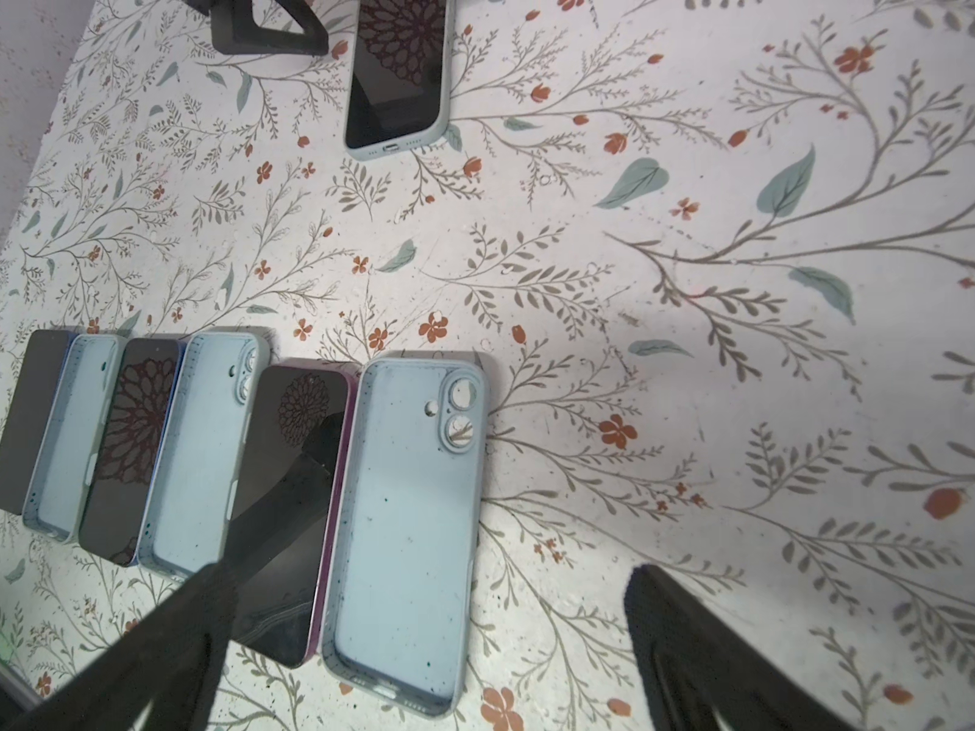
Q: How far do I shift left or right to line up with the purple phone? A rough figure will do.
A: 3 inches left
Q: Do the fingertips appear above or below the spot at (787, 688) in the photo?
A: Above
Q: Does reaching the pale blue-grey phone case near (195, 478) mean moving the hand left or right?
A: Left
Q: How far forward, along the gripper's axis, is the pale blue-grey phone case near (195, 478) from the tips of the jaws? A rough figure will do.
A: 6 inches
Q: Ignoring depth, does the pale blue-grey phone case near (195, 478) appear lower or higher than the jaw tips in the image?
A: Higher
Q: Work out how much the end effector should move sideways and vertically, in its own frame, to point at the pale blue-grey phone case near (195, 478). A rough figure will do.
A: 6 inches left / 4 inches down
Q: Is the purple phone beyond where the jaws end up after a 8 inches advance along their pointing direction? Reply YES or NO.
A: NO
